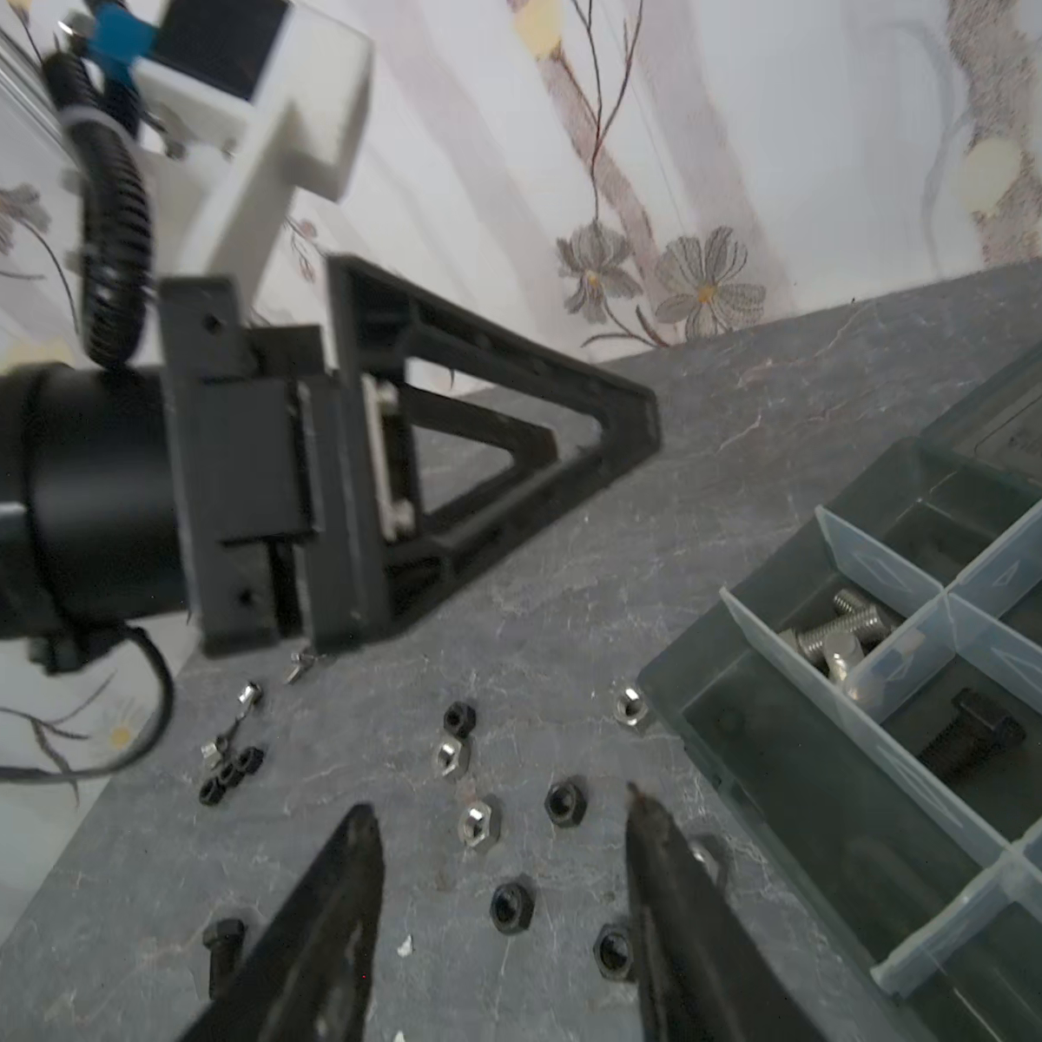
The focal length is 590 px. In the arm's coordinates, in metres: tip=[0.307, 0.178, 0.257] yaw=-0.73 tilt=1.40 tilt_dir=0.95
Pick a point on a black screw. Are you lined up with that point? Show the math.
Black screw: at (972, 722)
Where the gripper would land if lowered straight down: below the image
Offset right in the image ≈ 0.100 m
Offset up in the image ≈ 0.095 m
Image right, in the arm's axes = (cos(yaw), sin(yaw)) = (cos(-0.73), sin(-0.73)) = (0.745, -0.667)
Image up, in the arm's axes = (-sin(yaw), cos(yaw)) = (0.667, 0.745)
Move = offset right × image right + offset up × image up = 0.100 × (0.745, -0.667) + 0.095 × (0.667, 0.745) = (0.138, 0.004) m
New position = tip + move = (0.307, 0.178) + (0.138, 0.004) = (0.445, 0.182) m
Length of the move = √(0.138² + 0.004²) = 0.138 m
Lined up (within 0.02 m)? 0.138 ≥ 0.02, so no
